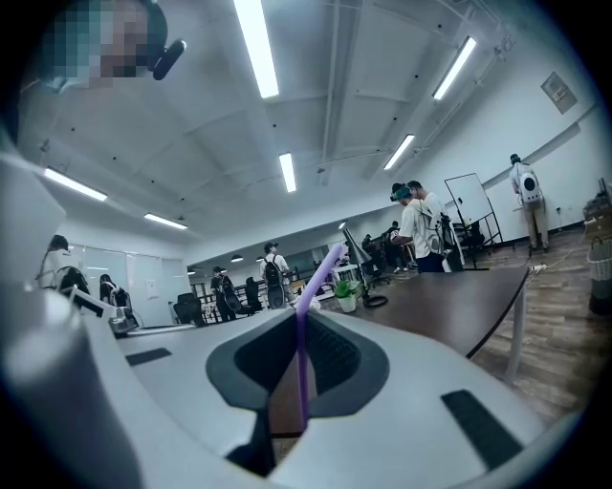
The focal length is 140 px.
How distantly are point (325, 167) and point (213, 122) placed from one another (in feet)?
8.73

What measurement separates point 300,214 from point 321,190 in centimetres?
100.6

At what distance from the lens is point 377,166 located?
3623 mm

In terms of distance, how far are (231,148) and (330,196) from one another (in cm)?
292.6

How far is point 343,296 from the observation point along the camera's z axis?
2.638ft

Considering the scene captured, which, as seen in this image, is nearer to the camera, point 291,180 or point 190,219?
point 291,180

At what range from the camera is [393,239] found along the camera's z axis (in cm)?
152.0

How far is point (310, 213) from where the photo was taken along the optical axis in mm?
4191

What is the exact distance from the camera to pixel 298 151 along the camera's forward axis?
2969 mm

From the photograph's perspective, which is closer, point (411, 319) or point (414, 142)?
point (411, 319)

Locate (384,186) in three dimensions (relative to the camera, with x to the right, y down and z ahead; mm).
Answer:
(2584, -1795, 4246)

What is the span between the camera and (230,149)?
2.45m

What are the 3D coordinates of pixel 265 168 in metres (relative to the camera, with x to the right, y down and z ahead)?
(-0.995, -1.773, 3.236)

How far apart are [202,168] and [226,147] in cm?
79.8

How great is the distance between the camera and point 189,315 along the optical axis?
1983 millimetres

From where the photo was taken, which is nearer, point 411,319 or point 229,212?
point 411,319

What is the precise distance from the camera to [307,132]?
2.51 metres
